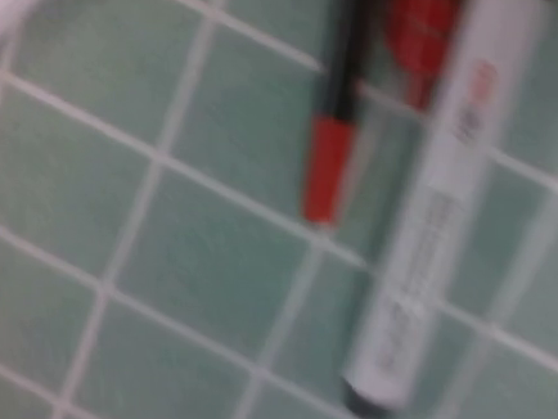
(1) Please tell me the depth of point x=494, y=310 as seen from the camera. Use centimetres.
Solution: 20.0 centimetres from the camera.
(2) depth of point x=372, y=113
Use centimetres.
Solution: The camera is 20.1 centimetres from point x=372, y=113.
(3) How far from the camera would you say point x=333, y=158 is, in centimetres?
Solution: Roughly 19.9 centimetres.
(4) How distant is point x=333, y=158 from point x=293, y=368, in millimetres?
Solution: I'd say 61 millimetres.
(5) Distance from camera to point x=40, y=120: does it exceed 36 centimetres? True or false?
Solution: False.
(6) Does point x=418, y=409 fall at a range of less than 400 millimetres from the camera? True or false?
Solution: True.
